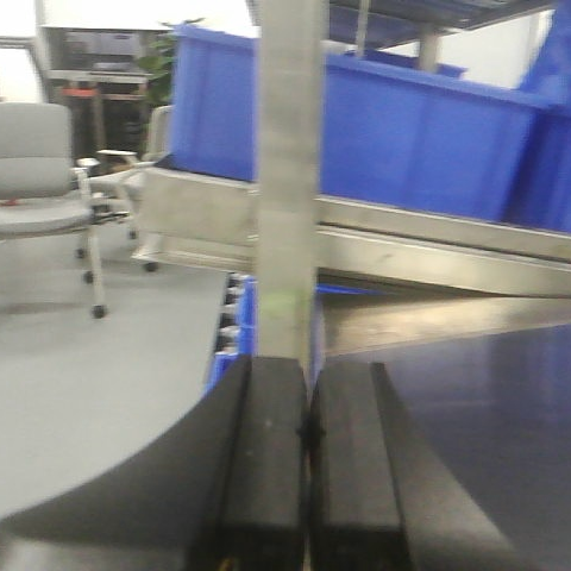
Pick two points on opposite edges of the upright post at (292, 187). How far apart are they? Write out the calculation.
Real span ≈ 6.1 cm
Opposite edges: (257, 187), (318, 187)
Apparent span = 318 − 257 = 61 px
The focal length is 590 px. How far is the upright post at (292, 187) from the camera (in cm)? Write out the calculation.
Depth = focal length × real span / apparent span = 590 × 6.1 / 61 = 59.0 cm
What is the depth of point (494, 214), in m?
0.774
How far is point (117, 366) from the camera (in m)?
2.070
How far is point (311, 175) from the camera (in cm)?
58.8
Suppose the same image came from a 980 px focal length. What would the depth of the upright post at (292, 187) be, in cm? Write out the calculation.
Depth = focal length × real span / apparent span = 980 × 6.1 / 61 = 98.0 cm
